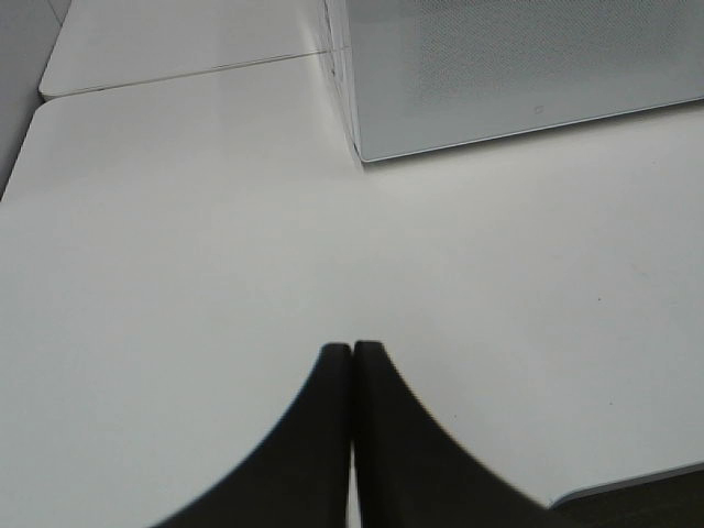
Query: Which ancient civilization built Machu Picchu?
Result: The Inca civilization built Machu Picchu.
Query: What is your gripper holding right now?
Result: My gripper isn't holding anything.
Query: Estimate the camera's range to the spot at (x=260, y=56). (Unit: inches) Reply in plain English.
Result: The distance between the lens and the spot at (x=260, y=56) is 27.1 inches.
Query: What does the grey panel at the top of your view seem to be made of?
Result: It seems to be made of metal or plastic, with a fine mesh-like texture.
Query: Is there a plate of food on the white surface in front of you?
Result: No, there is no plate of food on the white surface.
